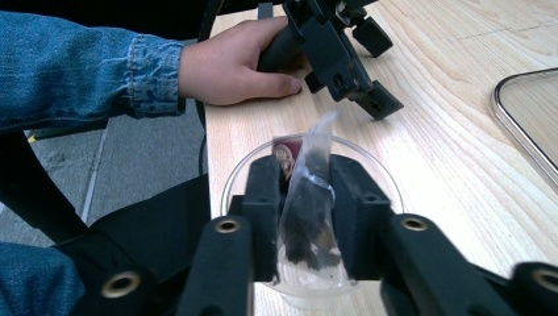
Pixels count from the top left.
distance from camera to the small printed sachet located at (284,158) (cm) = 12
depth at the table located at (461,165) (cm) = 22
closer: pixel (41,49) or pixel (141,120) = pixel (41,49)
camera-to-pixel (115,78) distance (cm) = 23
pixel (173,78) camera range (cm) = 25
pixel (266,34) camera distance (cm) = 25
